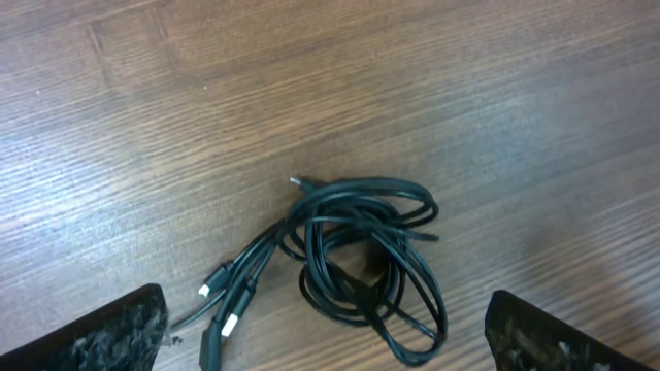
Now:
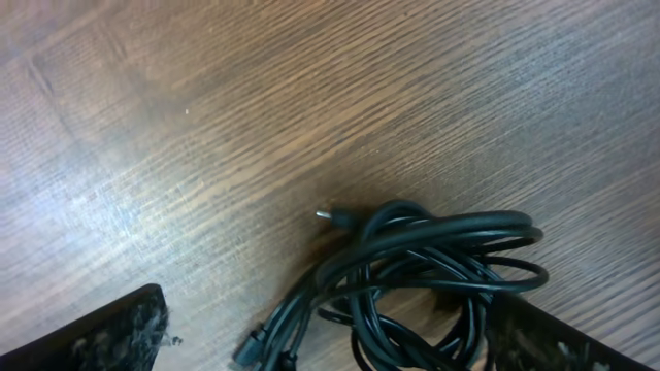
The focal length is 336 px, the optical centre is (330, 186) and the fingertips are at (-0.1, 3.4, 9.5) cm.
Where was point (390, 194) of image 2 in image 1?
[346, 177]
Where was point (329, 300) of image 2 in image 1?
[292, 231]
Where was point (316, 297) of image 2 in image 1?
[281, 228]
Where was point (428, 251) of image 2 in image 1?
[363, 212]
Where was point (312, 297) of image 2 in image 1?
[278, 230]
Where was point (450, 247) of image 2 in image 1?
[380, 214]
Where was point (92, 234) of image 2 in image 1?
[108, 166]
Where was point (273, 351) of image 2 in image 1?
[238, 279]
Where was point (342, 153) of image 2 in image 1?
[316, 141]
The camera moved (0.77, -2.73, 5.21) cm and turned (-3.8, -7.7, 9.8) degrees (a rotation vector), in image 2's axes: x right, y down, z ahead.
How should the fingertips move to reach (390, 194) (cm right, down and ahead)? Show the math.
Match in image 1: (346, 177)
Lens distortion: small
With the camera's turn undone = (346, 177) rotated by (3.8, 7.7, -9.8) degrees = (388, 148)
Shift in y = 148 - 194 = -46 px
Pixels from centre = 148 - 186 = -38 px
Depth = (focal length * move down - pixels from centre * move ahead) / shift = (336 * (-2.73) - (-38) * 5.21) / (-46) = (-917.28 - (-197.98)) / (-46) = -719.3 / (-46) = 15.6 cm
Right of the camera = (x - centre x) * depth / focal length = (390 - 330) * 15.6 / 336 = 2.8 cm
Down from the camera = (y - centre y) * depth / focal length = (194 - 186) * 15.6 / 336 = 0.4 cm
From the fingertips = (right, down, depth) - fingertips = (2.8, 0.4, 15.6) - (-0.1, 3.4, 9.5) = (2.9, -3.0, 6.1) cm
Between the fingers? no
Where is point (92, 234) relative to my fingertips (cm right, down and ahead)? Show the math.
Match in image 1: (108, 166)
Lens distortion: small
With the camera's turn undone = (108, 166) rotated by (3.8, 7.7, -9.8) degrees = (165, 178)
Shift in x = 165 - 92 = 73 px
Pixels from centre = 165 - 330 = -165 px
Depth = (focal length * move right - pixels from centre * move ahead) / shift = (336 * 0.77 - (-165) * 5.21) / 73 = (258.72 - (-859.65)) / 73 = 1118.37 / 73 = 15.3 cm
Right of the camera ≈ -11.0 cm
Down from the camera ≈ 2.2 cm
From the fingertips = (right, down, depth) - fingertips = (-11.0, 2.2, 15.3) - (-0.1, 3.4, 9.5) = (-10.9, -1.2, 5.8) cm
Between the fingers? no
